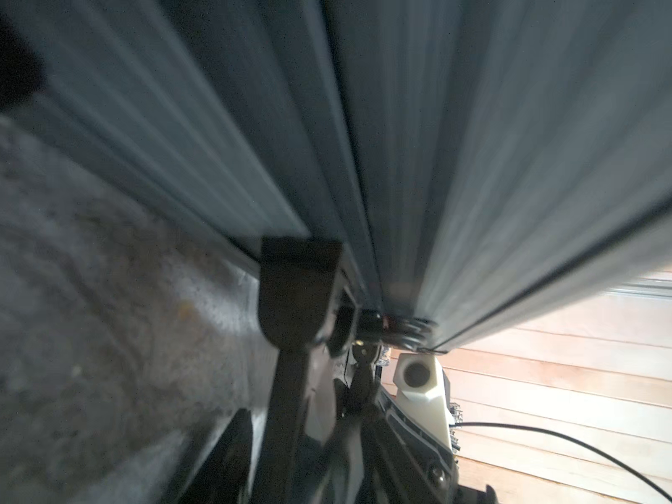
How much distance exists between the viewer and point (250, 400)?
0.369 feet

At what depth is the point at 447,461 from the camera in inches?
6.99

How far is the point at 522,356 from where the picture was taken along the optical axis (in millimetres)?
772

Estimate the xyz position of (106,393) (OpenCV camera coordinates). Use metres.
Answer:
(-0.048, 0.028, 0.054)

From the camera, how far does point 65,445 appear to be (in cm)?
4.6

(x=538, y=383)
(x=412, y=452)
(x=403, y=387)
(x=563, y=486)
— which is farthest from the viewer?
(x=538, y=383)

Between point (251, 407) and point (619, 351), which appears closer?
point (251, 407)

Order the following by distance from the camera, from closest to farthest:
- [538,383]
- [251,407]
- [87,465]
1. [87,465]
2. [251,407]
3. [538,383]

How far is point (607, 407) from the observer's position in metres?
0.70

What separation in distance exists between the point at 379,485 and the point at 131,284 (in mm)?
79

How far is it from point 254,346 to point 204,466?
5.0 centimetres

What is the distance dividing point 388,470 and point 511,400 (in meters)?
0.83

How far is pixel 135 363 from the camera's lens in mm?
60

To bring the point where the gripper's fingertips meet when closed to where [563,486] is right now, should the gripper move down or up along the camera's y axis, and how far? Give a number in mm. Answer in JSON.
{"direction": "down", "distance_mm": 418}

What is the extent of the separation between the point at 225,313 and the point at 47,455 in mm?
53

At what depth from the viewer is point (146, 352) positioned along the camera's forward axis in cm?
6.3

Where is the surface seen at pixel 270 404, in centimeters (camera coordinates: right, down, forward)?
(-1.4, 3.1, 5.9)

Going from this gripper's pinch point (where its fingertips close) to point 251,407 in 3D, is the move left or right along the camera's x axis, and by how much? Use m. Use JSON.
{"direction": "left", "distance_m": 0.026}

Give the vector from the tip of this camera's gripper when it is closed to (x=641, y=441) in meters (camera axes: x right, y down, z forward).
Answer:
(0.667, 0.331, 0.578)

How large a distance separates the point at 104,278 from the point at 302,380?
0.149ft

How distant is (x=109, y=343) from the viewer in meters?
0.05

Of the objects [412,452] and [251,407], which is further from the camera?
[412,452]

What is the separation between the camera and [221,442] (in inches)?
2.87

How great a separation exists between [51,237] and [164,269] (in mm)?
25

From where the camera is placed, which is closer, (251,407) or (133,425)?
(133,425)

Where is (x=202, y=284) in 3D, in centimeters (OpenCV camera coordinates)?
(-4.0, 0.9, 8.1)

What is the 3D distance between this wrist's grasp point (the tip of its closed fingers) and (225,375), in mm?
32
